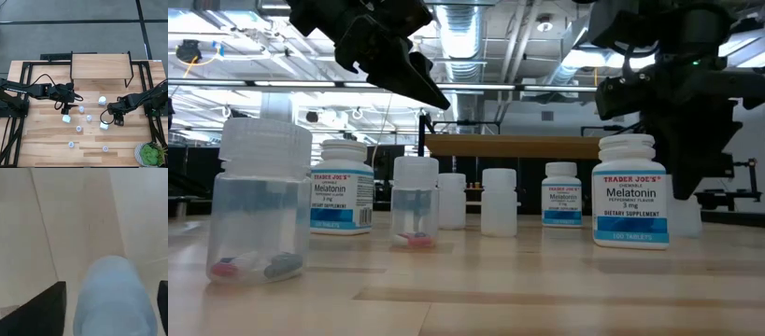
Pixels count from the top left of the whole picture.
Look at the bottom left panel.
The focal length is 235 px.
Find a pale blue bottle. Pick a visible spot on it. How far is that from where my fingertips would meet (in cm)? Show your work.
Where the fingertips would meet: pixel (114, 291), depth ≈ 10.9 cm
Pale blue bottle: pixel (114, 309), depth ≈ 8.7 cm
Forward = object depth − fingertip depth = 8.7 − 10.9 = -2.2 cm
Right of the fingertips ≈ -0.2 cm
Down from the fingertips ≈ 0.3 cm
Straight-line distance = √(forward² + right² + down²) = √((-2.2)² + (-0.2)² + 0.3²) = 2.2 cm
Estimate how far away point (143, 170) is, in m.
0.131
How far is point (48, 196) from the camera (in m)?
0.137
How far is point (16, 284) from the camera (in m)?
0.149
